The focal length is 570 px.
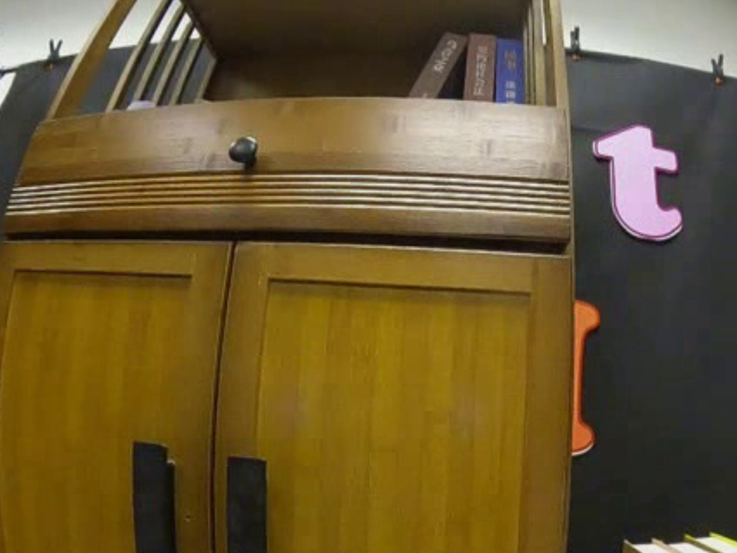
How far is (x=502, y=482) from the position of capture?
1.319 feet

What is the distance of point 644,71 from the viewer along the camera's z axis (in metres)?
1.206

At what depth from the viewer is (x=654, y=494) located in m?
0.869

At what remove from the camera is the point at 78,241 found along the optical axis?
509 millimetres

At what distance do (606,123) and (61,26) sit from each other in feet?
7.176

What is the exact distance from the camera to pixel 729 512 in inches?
32.50

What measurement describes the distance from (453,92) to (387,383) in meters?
0.580

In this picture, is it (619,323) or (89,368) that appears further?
(619,323)

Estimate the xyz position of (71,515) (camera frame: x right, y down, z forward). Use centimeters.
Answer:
(-29.8, 24.4, 43.5)

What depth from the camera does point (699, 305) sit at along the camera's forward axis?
978 millimetres

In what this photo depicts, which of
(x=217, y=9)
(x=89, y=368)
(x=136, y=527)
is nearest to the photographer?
(x=136, y=527)

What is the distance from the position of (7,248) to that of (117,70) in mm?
997

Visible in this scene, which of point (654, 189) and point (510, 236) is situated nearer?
point (510, 236)

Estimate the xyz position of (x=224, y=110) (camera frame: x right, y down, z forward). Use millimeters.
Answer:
(-154, -197, 546)

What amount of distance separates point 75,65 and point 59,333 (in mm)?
423

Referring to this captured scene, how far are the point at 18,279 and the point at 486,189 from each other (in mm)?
488

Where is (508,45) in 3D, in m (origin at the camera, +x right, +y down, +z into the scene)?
(0.211, -0.434, 0.821)

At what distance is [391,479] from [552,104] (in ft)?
1.472

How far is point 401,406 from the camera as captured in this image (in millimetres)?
433

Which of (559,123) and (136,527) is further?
(559,123)

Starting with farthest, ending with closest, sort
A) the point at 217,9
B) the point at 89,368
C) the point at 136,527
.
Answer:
the point at 217,9 → the point at 89,368 → the point at 136,527

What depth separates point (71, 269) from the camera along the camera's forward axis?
50.2 centimetres

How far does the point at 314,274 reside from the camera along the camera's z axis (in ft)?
1.552
